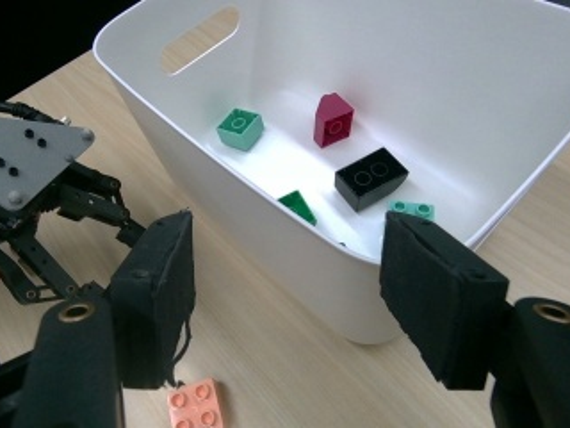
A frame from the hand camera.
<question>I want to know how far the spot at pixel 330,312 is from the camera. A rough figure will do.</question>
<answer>0.23 metres</answer>
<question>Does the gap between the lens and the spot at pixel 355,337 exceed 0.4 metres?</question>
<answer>no</answer>
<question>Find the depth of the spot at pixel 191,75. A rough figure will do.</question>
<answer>0.32 metres</answer>
